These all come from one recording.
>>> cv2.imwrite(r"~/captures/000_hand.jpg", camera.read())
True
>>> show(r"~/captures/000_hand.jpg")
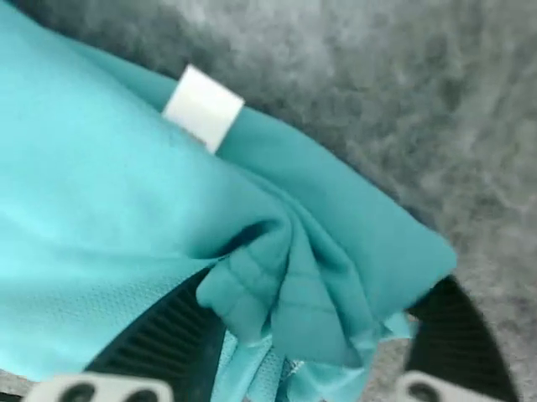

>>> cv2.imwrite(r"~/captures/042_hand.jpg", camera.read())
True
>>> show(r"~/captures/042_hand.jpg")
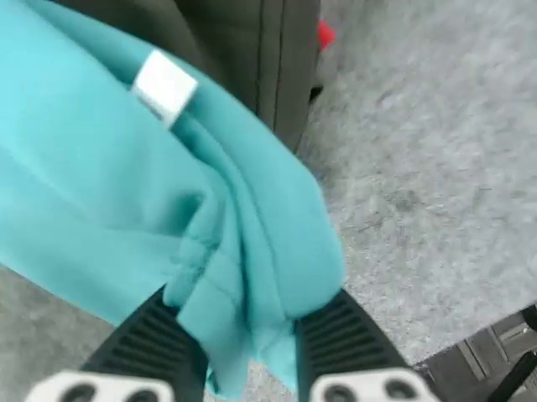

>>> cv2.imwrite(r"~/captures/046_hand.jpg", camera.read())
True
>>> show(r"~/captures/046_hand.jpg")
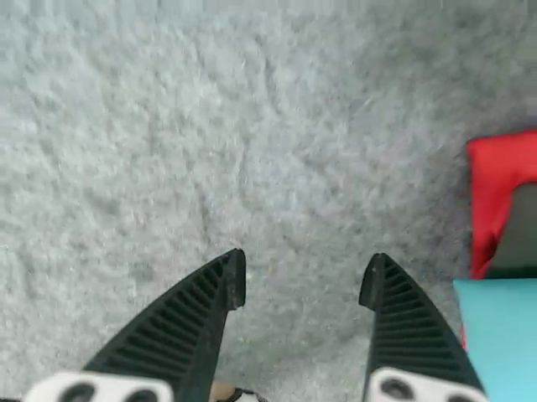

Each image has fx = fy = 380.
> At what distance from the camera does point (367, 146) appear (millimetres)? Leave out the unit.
200
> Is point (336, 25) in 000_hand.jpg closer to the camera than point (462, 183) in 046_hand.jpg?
Yes.
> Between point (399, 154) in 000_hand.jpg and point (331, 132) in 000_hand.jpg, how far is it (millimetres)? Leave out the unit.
18
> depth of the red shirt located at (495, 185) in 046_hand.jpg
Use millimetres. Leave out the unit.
190
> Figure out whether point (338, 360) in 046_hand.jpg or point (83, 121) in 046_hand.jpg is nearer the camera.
point (83, 121) in 046_hand.jpg
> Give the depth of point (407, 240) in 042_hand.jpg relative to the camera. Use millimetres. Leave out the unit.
211
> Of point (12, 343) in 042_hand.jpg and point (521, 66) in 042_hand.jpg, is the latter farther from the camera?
No.
